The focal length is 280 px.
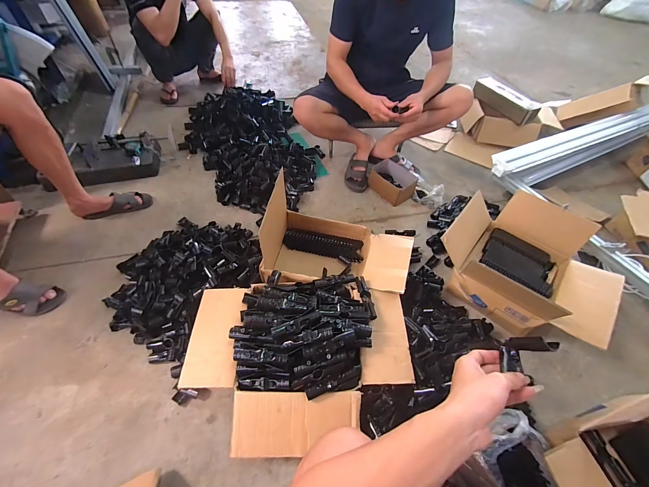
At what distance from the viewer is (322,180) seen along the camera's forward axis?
131.6cm

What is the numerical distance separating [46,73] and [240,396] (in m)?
2.02

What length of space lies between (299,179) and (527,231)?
927mm

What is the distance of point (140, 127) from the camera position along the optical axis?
156.0 cm

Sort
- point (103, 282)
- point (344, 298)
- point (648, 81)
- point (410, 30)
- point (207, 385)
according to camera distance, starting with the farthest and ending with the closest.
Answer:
point (648, 81) → point (410, 30) → point (103, 282) → point (344, 298) → point (207, 385)

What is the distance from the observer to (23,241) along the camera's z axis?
102.4 centimetres

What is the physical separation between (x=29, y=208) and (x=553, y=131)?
2558mm

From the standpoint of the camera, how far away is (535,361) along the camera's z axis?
84.6 cm

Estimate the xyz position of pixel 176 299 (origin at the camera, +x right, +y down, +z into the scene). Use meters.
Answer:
(-0.451, 0.171, 0.841)

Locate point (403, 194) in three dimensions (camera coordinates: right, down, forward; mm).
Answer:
(351, -218, 1226)

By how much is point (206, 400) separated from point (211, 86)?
184.8 cm

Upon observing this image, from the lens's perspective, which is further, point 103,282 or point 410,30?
point 410,30

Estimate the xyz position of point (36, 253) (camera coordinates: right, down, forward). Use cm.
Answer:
(-105.6, 3.7, 101.1)

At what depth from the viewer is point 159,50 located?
152.8 centimetres

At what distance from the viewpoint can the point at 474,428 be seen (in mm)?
312

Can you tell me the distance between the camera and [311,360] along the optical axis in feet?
2.15

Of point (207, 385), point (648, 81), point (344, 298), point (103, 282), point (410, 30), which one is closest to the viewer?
point (207, 385)

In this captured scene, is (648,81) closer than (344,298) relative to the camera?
No

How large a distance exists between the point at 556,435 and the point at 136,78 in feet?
8.44

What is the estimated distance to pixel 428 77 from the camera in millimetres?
1111

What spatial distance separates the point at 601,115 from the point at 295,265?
67.60 inches

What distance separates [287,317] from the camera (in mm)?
708

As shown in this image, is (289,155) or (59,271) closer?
(59,271)
